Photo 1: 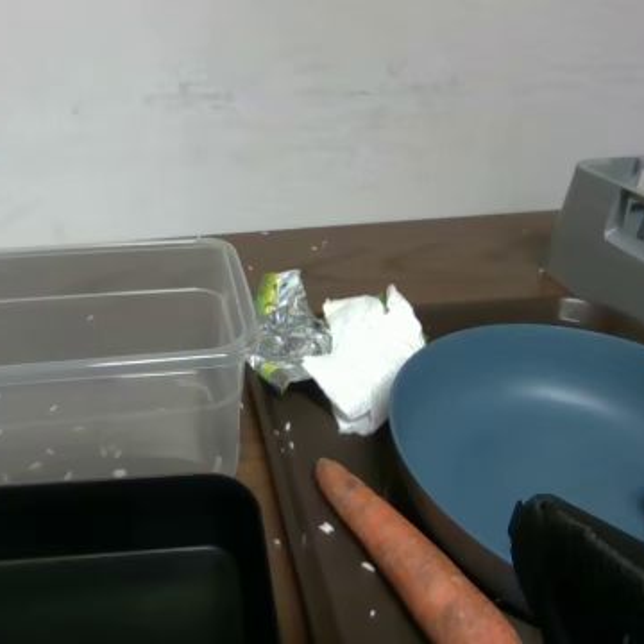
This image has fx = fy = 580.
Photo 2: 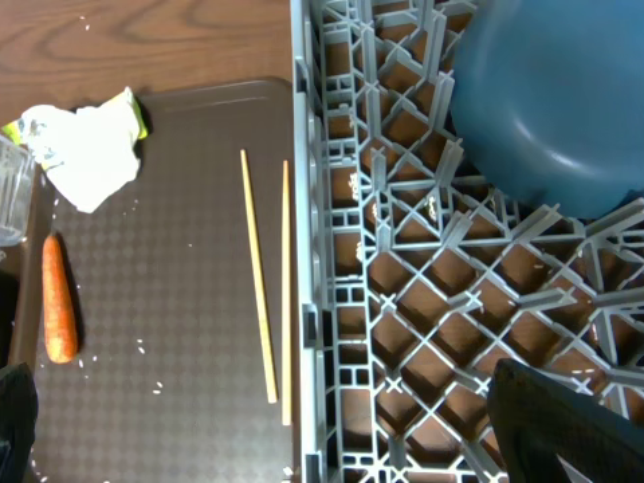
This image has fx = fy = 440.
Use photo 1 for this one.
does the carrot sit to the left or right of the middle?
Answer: Right
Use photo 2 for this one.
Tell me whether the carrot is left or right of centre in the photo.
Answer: Left
